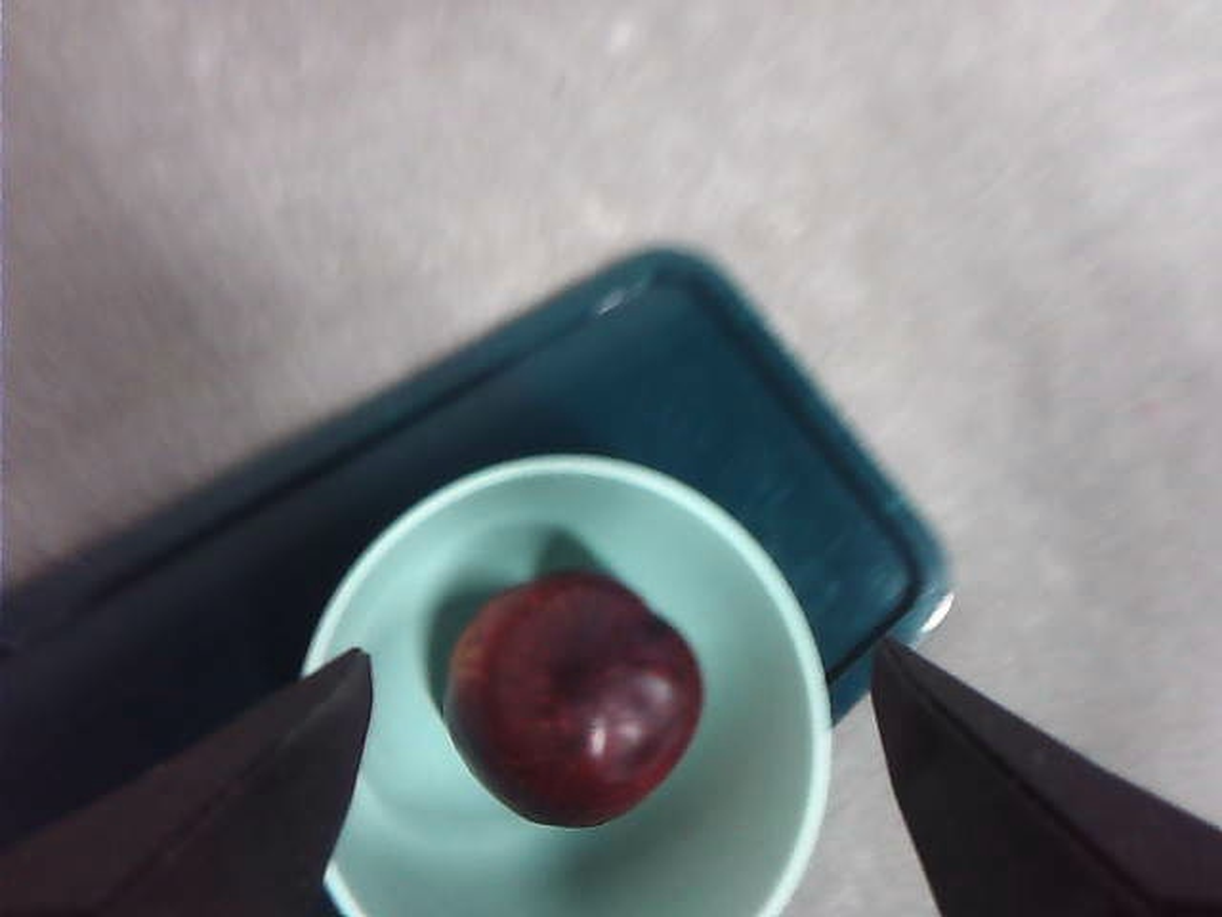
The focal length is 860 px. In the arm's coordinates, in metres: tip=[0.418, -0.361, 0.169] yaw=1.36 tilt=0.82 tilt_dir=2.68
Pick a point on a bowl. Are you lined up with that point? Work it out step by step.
Bowl: at (749, 623)
Spot straight below the gripper: (540, 735)
Offset right in the image ≈ 0.056 m
Offset up in the image ≈ 0.030 m
Image right, in the arm's axes = (cos(yaw), sin(yaw)) = (cos(1.36), sin(1.36)) = (0.209, 0.978)
Image up, in the arm's axes = (-sin(yaw), cos(yaw)) = (-0.978, 0.209)
Move = offset right × image right + offset up × image up = 0.056 × (0.209, 0.978) + 0.030 × (-0.978, 0.209) = (-0.018, 0.061) m
Target = tip + move = (0.418, -0.361) + (-0.018, 0.061) = (0.400, -0.300) m
Distance to move = √((-0.018)² + 0.061²) = 0.064 m
Lined up (within 0.02 m)? 0.064 ≥ 0.02, so no
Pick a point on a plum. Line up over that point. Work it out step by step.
Plum: at (615, 656)
Spot straight below the gripper: (540, 735)
Offset right in the image ≈ 0.017 m
Offset up in the image ≈ 0.018 m
Image right, in the arm's axes = (cos(yaw), sin(yaw)) = (cos(1.36), sin(1.36)) = (0.209, 0.978)
Image up, in the arm's axes = (-sin(yaw), cos(yaw)) = (-0.978, 0.209)
Move = offset right × image right + offset up × image up = 0.017 × (0.209, 0.978) + 0.018 × (-0.978, 0.209) = (-0.014, 0.020) m
Target = tip + move = (0.418, -0.361) + (-0.014, 0.020) = (0.404, -0.341) m
Distance to move = √((-0.014)² + 0.020²) = 0.024 m
Lined up already (within 0.02 m)? 0.024 ≥ 0.02, so no
